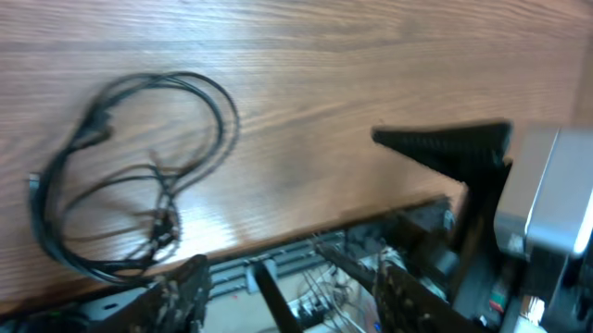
Operator: Depth ordering question: point column 307, row 305 in front of point column 159, row 300 relative to the camera? (yes/no)
Robot: No.
Operator: Say how far point column 132, row 201 is from point column 85, row 56.
Robot: Approx. 17.2 cm.
Operator: In this picture, how far from the camera is point column 132, row 201?
Robot: Approx. 37.6 cm.
